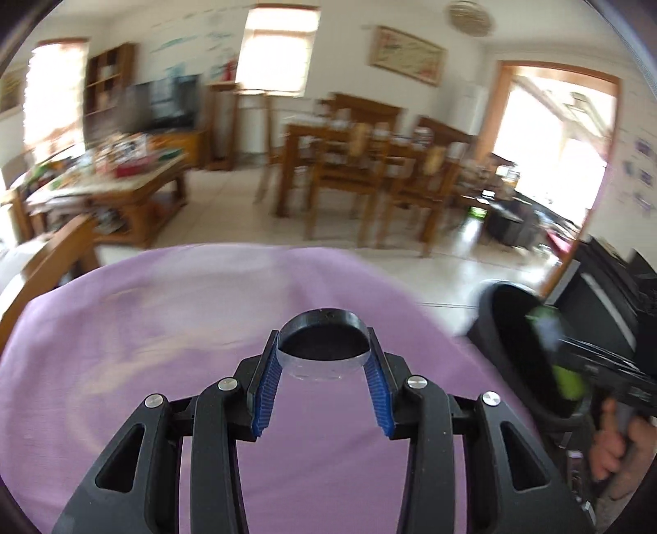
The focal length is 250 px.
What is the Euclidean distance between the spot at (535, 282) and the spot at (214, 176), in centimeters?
398.6 cm
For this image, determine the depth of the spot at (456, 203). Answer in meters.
2.618 m
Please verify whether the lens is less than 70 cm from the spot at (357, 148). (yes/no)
No
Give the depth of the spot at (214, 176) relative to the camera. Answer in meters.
2.616 m
